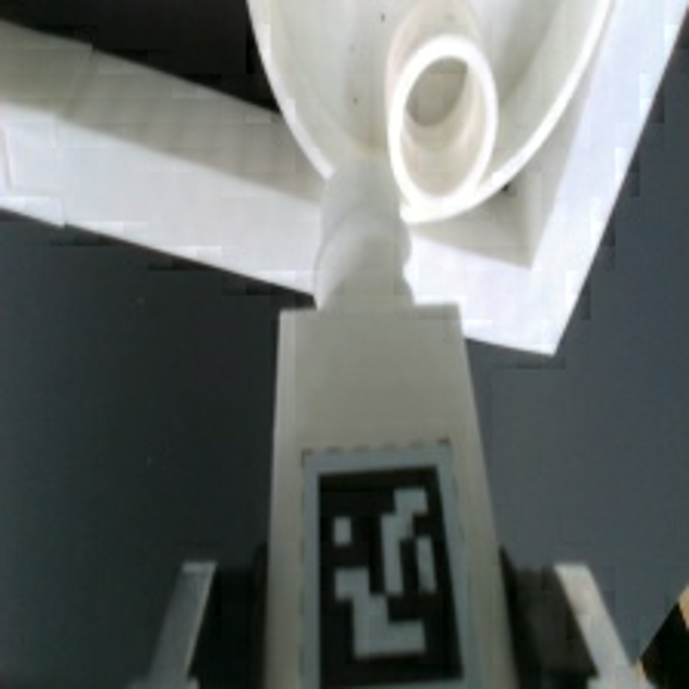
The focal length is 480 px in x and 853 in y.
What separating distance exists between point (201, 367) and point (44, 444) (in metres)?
0.08

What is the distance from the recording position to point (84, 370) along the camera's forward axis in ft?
0.70

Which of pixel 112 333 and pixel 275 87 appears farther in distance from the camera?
pixel 112 333

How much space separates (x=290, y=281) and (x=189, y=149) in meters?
0.04

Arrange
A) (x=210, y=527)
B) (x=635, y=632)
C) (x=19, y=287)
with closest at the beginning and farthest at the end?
(x=19, y=287), (x=210, y=527), (x=635, y=632)

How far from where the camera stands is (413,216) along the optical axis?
0.16m

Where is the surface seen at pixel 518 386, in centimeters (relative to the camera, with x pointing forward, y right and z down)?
(22.7, 7.9, 1.2)

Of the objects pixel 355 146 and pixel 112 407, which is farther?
pixel 112 407

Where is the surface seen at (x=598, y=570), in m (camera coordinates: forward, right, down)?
(0.284, 0.145, 0.076)

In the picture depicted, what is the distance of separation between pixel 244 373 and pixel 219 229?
68 millimetres

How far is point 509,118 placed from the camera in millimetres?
159

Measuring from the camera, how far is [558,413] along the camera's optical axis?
0.23 meters

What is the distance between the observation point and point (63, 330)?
20.5 centimetres

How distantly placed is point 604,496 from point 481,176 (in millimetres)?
159

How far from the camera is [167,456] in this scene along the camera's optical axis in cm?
23.6

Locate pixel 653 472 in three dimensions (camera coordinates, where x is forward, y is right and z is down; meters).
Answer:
(0.253, 0.158, 0.039)

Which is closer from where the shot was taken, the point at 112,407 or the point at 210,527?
the point at 112,407

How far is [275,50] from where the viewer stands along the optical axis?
139 millimetres

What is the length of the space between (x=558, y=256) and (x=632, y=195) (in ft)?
0.17

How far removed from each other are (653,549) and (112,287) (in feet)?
0.96

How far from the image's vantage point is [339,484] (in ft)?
0.24

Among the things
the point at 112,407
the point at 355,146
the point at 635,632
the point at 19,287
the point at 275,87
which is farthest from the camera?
the point at 635,632

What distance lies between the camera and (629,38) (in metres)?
0.14
